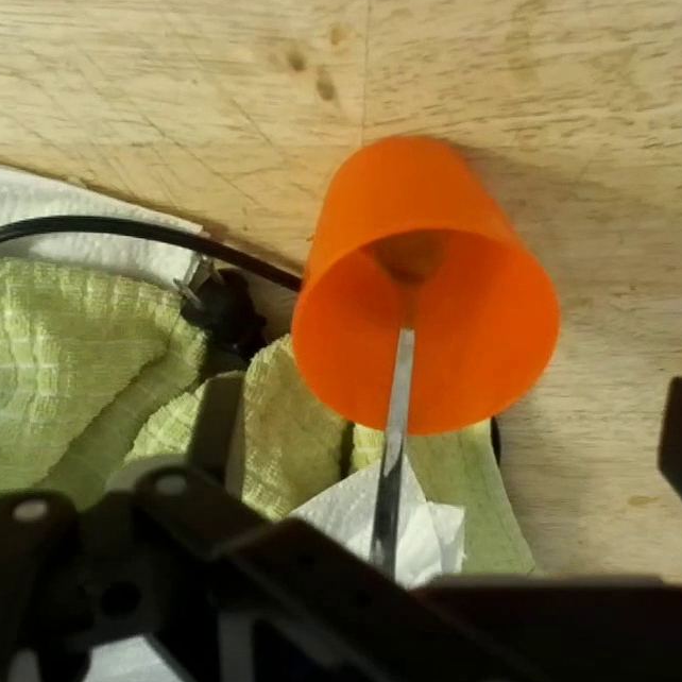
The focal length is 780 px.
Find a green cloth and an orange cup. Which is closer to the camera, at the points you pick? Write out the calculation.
Green cloth: pixel (30, 365), depth ≈ 27.4 cm
Orange cup: pixel (403, 188), depth ≈ 21.6 cm
Depths: 21.6 < 27.4
Closer: orange cup
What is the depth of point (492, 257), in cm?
22.3
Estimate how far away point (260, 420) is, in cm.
28.3
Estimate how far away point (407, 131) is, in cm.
26.8
